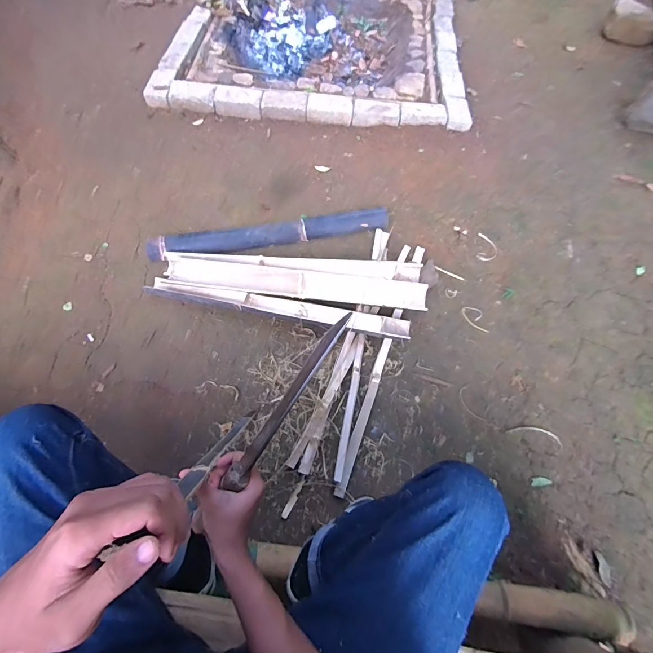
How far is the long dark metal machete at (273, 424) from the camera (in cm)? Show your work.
Opposite edges: (351, 315), (226, 490)
Physical span ≈ 26.8 cm
Span in pixels = sqrt((351 - 226)^2 + (490 - 315)^2) = 215 px
Focal length ≈ 360 px
Depth = focal length * physical span / span in pixels = 360 * 26.8 / 215 = 44.9 cm
